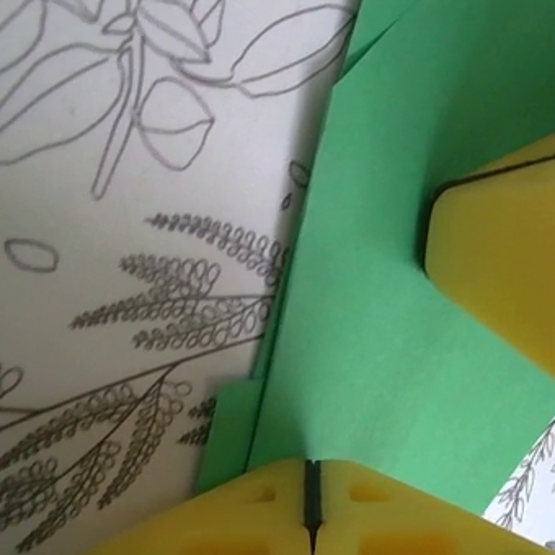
> to reach the green paper located at (386, 379) the gripper should move how much each direction in its frame
I need it in centimetres.
Right by 1.2 centimetres; up by 1.0 centimetres; forward by 1.4 centimetres.
